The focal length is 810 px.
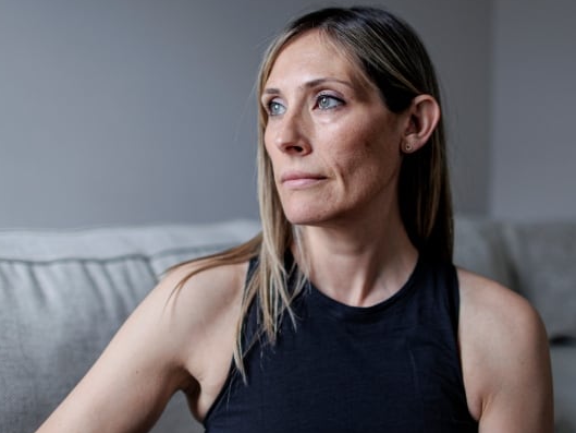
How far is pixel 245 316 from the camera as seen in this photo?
1.17 meters

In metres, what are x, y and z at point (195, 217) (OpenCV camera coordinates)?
(-0.27, 0.00, 2.33)

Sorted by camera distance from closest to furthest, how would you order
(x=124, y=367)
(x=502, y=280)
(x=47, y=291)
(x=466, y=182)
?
(x=124, y=367) < (x=47, y=291) < (x=502, y=280) < (x=466, y=182)

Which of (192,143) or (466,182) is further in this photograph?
(466,182)

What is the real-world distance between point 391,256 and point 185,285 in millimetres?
322

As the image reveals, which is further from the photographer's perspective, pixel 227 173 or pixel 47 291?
pixel 227 173

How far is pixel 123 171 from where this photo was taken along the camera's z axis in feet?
6.93

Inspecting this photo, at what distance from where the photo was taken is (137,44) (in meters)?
2.13

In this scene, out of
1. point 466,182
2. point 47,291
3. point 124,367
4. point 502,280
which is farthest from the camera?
point 466,182

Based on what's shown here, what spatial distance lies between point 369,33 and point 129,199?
3.78 ft

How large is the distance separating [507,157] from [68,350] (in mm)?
2691

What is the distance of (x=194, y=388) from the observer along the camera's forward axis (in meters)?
1.18

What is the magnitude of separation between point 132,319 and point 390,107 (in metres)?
0.47

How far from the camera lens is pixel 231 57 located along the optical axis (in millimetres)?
2378

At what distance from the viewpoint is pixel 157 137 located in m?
2.20

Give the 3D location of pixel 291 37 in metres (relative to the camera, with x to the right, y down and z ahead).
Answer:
(0.00, -0.26, 1.16)

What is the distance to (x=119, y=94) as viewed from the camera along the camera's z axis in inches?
82.3

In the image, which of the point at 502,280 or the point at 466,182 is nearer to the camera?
the point at 502,280

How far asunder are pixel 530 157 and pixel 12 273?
2.65 metres

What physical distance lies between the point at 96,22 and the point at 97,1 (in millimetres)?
53

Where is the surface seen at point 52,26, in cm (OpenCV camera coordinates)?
(-56, -45, 193)

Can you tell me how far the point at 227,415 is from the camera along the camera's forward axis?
113cm

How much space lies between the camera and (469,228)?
7.27ft
